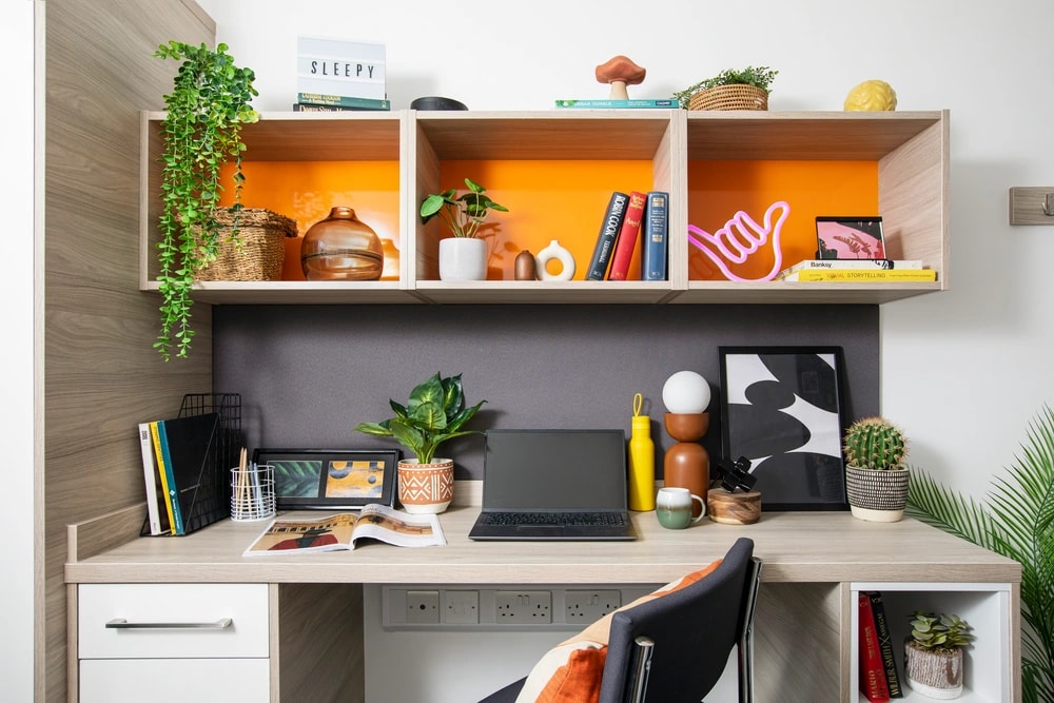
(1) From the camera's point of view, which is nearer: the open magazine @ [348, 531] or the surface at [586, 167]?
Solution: the open magazine @ [348, 531]
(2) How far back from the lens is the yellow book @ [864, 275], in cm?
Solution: ~159.5cm
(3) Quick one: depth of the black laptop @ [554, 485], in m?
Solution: ~1.755m
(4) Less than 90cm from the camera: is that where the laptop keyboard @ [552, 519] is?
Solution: no
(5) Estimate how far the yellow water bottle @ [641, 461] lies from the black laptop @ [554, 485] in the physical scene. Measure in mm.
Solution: ~213mm
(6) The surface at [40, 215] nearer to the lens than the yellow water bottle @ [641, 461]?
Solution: yes
